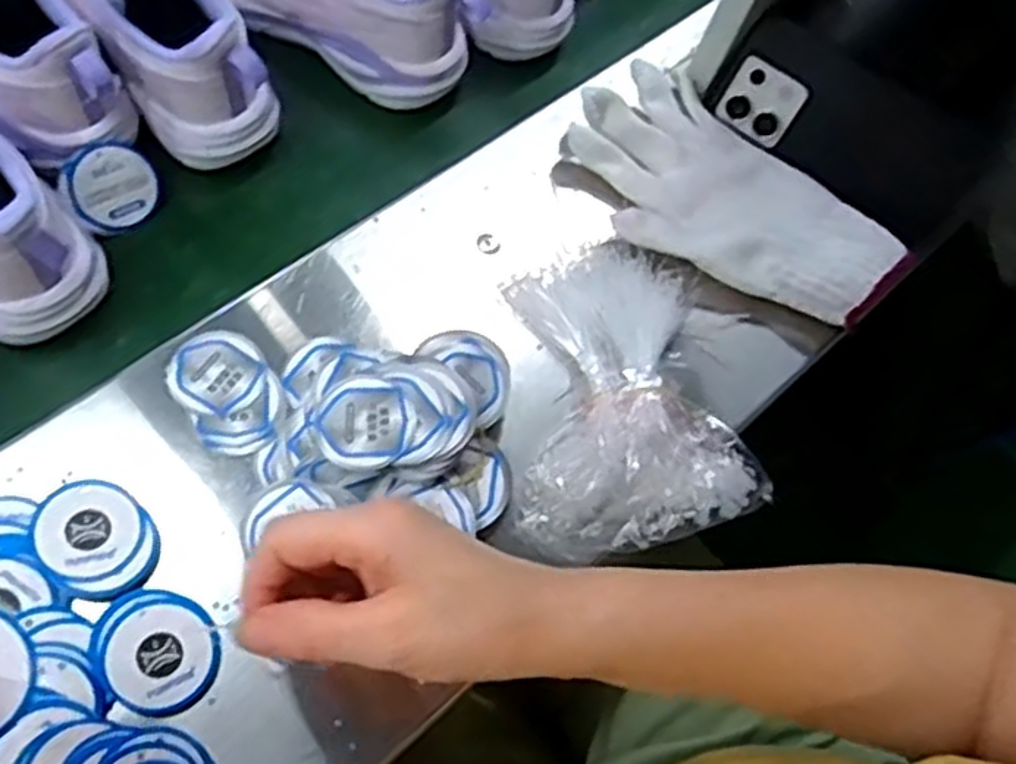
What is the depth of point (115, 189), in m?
0.522
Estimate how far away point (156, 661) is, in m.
0.408
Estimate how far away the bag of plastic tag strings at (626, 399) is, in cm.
49.8
